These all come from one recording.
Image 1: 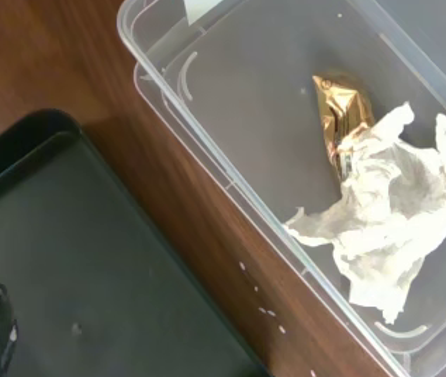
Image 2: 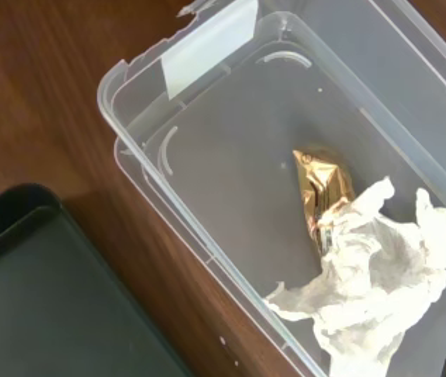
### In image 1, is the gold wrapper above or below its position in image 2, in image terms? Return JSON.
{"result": "above"}

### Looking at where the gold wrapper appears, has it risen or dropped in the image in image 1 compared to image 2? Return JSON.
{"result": "risen"}

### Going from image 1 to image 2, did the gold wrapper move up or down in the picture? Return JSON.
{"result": "down"}

